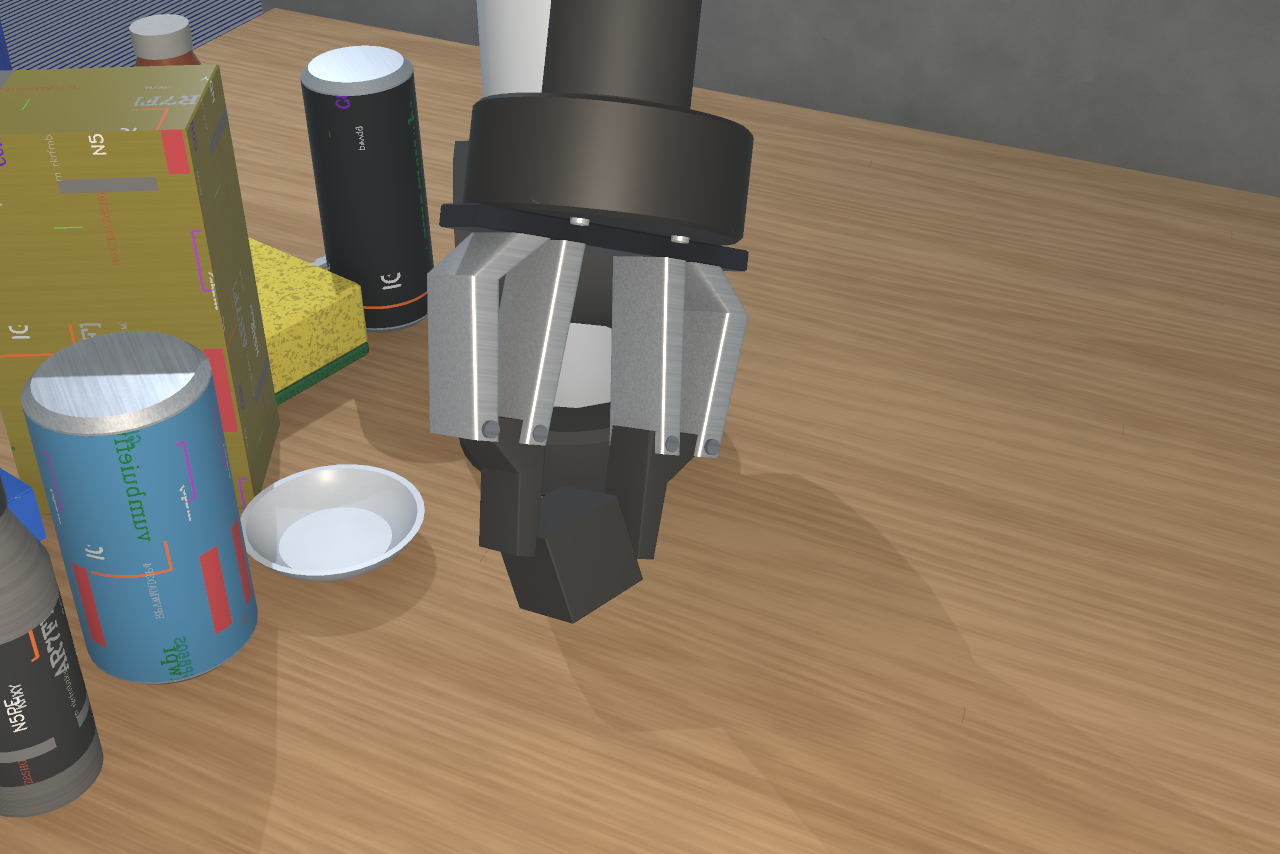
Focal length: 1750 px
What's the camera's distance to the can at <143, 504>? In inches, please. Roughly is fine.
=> 24
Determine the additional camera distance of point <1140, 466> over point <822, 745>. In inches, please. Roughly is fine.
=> 5
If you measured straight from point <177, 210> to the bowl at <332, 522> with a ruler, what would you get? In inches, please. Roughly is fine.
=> 6
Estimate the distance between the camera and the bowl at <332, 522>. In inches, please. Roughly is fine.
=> 29
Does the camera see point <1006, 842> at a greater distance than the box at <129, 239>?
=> Nope.
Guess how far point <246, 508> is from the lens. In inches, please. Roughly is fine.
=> 29
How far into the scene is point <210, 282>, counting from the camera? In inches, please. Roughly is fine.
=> 27
